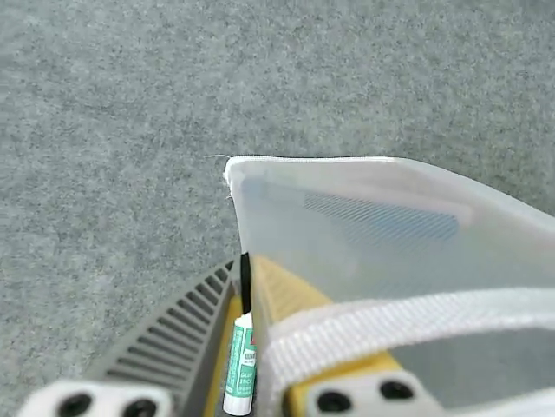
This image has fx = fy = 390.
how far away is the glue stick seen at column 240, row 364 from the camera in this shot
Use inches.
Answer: 10.9 in
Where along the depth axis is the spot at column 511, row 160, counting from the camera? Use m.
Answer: 0.336 m
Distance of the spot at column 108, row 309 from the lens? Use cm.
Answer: 27.1 cm
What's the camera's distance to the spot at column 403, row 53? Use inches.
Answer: 13.0 in
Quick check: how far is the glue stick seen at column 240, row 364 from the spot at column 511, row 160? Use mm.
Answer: 277 mm
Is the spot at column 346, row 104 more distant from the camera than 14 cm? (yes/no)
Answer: Yes
